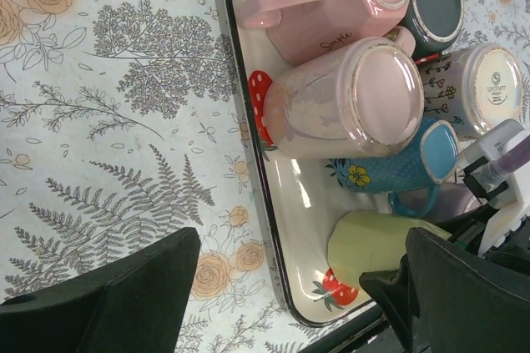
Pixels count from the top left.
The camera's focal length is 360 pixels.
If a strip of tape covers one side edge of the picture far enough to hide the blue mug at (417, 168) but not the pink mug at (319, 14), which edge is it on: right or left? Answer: right
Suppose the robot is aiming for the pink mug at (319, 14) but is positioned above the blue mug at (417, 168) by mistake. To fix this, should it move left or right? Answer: left
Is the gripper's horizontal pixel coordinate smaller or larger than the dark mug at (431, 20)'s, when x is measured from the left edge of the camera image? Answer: smaller
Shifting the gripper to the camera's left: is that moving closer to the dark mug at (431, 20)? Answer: no
